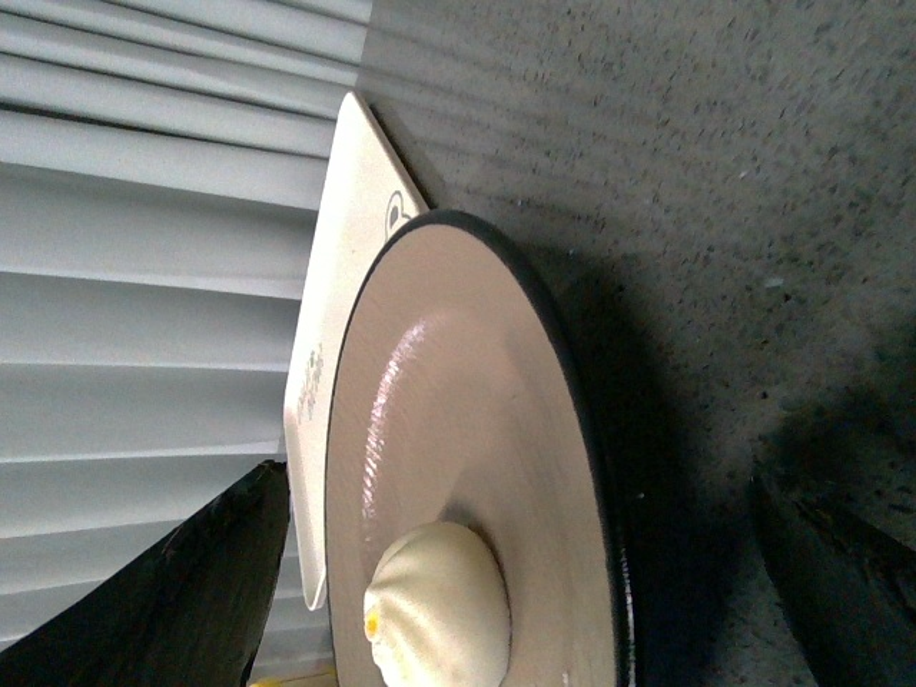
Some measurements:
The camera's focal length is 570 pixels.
**Question:** teleop check: sideways distance from claw to the plate located at x=460, y=422?
**Answer:** left 0.8cm

**Question:** how far do I still have to push forward to be even with the plate located at x=460, y=422
**Answer:** 10.4cm

